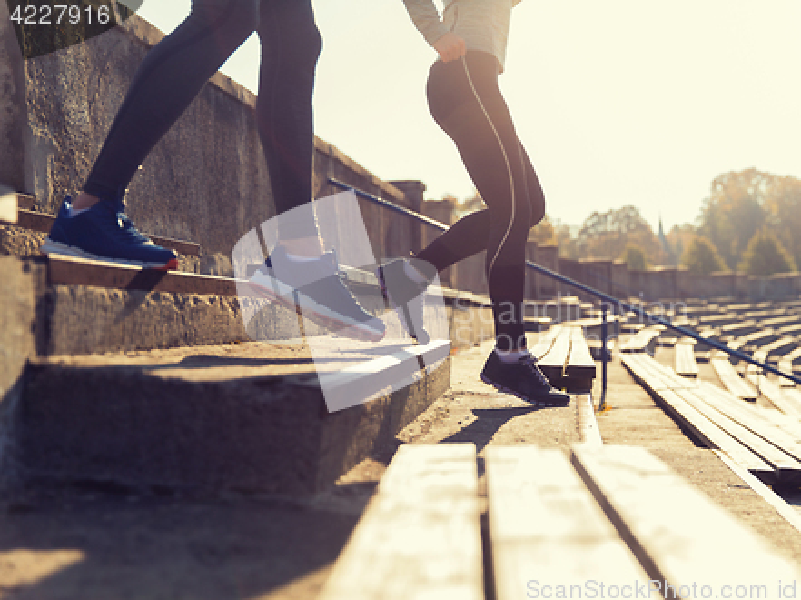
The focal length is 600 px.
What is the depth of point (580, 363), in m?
3.07
